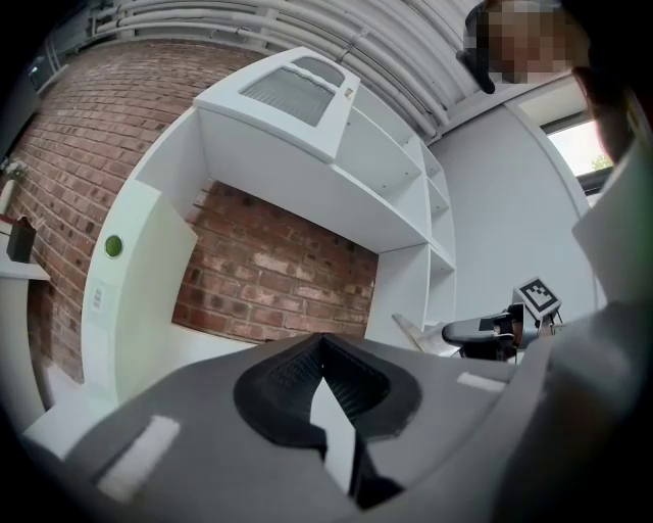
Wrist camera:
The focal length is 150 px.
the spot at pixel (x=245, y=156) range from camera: 293 millimetres
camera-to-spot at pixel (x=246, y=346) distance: 371 millimetres
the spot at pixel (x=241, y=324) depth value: 438 millimetres
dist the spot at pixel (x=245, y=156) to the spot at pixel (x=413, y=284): 597 millimetres
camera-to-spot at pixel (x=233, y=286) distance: 443 millimetres
